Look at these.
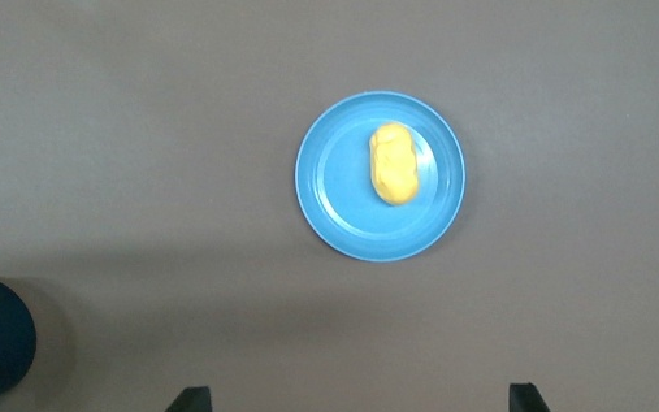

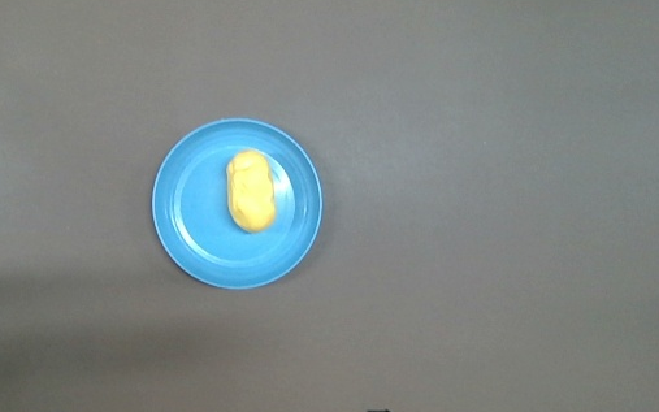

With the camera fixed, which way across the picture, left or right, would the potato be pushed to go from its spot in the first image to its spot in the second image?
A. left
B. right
A
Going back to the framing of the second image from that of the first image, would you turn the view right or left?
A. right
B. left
A
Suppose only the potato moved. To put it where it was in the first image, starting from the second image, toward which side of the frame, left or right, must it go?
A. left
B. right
B
